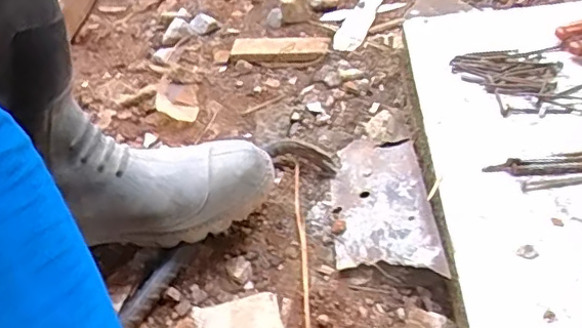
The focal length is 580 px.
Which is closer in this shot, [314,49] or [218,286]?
[218,286]

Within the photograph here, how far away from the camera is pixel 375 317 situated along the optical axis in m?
0.435

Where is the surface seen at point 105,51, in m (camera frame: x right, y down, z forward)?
(-0.250, -0.151, 0.780)

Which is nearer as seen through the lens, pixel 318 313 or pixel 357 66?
pixel 318 313

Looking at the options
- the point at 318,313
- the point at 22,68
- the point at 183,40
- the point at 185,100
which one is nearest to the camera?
the point at 22,68

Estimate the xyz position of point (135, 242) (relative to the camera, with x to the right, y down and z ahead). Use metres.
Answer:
(-0.127, 0.064, 0.474)

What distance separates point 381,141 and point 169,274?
0.236 metres

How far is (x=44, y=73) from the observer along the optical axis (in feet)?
1.258

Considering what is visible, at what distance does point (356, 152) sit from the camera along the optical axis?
0.551 metres

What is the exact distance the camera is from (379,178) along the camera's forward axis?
51.5cm

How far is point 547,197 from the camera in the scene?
438 millimetres

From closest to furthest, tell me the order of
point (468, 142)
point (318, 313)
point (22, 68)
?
point (22, 68) → point (318, 313) → point (468, 142)

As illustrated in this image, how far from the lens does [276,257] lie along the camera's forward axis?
480 mm

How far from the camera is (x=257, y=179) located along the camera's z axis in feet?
1.518

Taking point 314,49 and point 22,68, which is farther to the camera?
point 314,49

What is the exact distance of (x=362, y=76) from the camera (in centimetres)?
66.6

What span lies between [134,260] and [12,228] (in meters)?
0.238

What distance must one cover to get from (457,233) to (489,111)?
13.7 centimetres

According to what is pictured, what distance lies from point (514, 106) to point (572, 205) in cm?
11.4

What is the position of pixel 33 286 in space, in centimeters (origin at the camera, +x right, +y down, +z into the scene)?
(-11.4, 5.4, 25.7)

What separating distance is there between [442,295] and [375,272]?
2.08 inches

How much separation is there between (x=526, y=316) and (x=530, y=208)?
9.3 cm

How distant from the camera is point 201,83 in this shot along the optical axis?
0.698 metres
